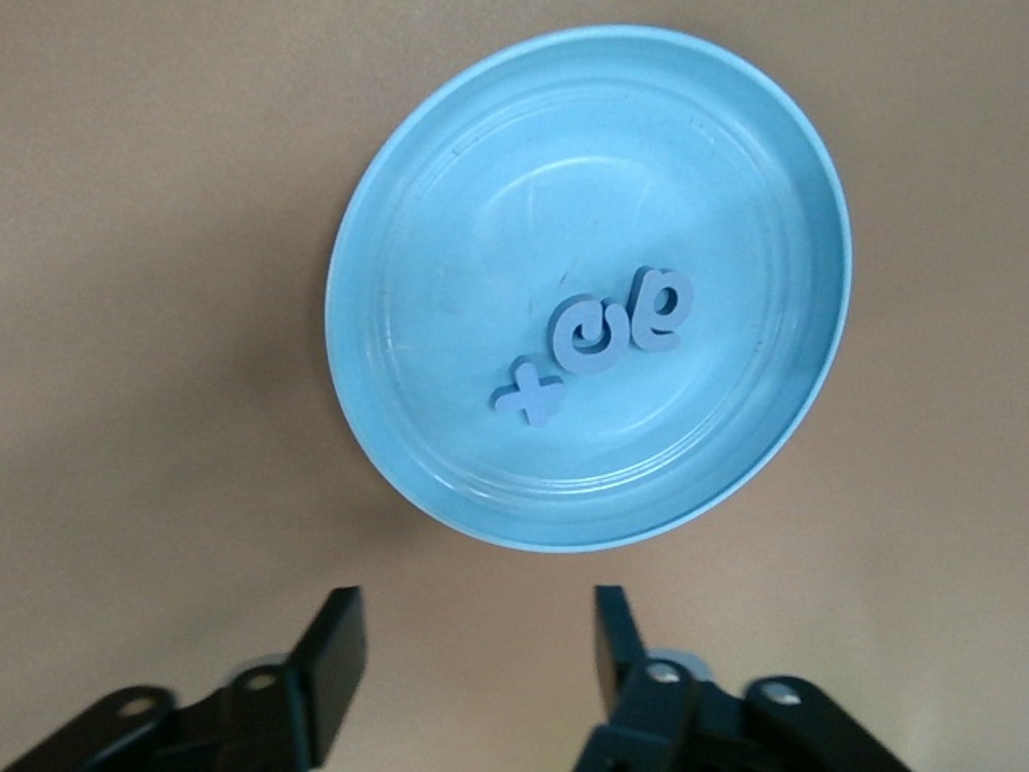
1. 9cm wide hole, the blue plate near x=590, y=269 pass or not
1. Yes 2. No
2
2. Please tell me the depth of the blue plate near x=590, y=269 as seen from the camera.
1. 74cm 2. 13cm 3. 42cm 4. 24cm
4
